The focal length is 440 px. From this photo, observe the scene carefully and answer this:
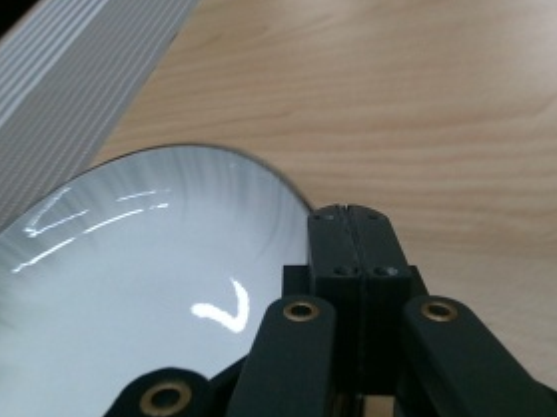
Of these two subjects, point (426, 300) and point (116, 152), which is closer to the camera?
point (426, 300)

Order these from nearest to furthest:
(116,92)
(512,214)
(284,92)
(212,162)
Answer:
(512,214) < (212,162) < (284,92) < (116,92)

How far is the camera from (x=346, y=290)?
79mm

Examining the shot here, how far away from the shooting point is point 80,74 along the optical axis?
396mm

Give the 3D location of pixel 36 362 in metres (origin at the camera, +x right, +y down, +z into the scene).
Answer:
(-0.099, 0.063, 0.184)

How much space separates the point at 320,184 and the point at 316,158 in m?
0.017

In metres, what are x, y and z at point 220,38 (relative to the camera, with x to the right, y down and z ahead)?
(-0.043, -0.129, 0.335)

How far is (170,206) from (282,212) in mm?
57

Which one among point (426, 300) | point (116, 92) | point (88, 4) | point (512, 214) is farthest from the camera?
point (88, 4)

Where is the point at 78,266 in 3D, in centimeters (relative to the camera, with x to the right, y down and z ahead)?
(-8.8, 2.6, 19.8)

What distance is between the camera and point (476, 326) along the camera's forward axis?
66mm

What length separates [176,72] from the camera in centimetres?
32.9

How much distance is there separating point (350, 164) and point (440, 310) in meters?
0.140

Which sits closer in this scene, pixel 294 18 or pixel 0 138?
pixel 294 18

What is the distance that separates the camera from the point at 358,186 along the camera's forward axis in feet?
0.644

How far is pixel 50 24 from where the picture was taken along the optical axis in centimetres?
52.0

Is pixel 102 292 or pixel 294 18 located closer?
pixel 102 292

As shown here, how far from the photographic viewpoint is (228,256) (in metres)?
0.173

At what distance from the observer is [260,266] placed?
16.3 cm

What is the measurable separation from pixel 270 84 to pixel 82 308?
0.165 meters

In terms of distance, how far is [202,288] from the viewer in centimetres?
17.6

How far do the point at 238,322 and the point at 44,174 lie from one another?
0.222 meters

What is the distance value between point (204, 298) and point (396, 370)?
10.8 centimetres
